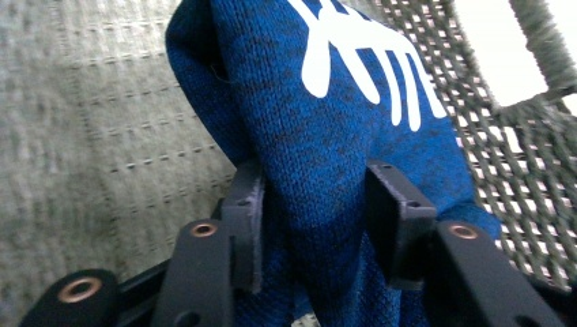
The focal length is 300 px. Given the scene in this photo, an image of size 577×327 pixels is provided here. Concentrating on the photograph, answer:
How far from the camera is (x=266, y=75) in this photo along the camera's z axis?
0.282ft

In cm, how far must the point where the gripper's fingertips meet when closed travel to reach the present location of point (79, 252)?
11.7

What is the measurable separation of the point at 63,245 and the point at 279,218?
104 mm

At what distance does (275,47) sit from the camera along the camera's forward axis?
0.087 meters

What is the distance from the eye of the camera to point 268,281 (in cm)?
8.8

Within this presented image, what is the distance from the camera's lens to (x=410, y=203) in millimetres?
74

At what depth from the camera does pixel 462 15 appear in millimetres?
205

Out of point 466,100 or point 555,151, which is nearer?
point 555,151

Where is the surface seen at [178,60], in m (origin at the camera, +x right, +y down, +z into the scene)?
(-0.041, -0.038, 0.109)

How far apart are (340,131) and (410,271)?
0.044m

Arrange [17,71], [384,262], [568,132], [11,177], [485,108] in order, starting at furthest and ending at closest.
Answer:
[485,108], [568,132], [17,71], [11,177], [384,262]

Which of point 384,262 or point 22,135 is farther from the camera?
point 22,135

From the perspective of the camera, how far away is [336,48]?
4.23 inches

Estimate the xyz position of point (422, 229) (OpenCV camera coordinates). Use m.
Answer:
(0.033, 0.016, 0.072)

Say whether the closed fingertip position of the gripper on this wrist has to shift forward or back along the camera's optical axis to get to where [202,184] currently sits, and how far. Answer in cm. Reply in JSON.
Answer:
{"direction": "forward", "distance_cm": 8.7}

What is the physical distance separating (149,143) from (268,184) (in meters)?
0.139

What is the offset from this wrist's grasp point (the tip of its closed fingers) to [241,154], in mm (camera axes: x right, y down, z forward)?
(-29, -11, 6)

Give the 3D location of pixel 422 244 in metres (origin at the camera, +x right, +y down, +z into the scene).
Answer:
(0.034, 0.020, 0.074)

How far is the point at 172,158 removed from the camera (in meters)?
0.199

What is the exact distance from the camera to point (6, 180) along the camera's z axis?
0.104 m

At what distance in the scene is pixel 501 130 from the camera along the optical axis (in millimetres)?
198

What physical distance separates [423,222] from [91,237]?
161mm

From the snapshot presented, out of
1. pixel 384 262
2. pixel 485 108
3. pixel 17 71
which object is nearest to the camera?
pixel 384 262

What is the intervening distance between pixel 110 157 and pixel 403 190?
183 mm

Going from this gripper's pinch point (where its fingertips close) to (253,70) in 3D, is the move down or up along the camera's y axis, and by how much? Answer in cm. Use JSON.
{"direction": "up", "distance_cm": 3.5}

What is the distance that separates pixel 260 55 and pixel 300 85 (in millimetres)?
14

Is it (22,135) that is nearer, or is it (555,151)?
(22,135)
